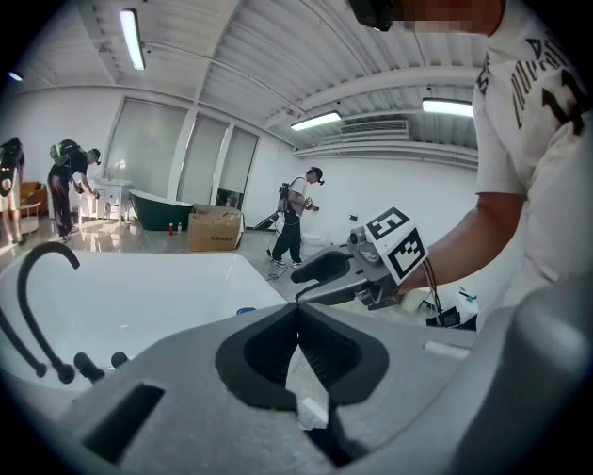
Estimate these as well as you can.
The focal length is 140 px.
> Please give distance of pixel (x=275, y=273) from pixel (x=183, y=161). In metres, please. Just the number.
3.17
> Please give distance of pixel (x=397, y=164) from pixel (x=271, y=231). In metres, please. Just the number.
3.80
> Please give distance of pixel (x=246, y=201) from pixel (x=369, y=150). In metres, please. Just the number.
3.30
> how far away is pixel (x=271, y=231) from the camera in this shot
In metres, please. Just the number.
4.46
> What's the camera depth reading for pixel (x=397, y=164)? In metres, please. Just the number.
2.42
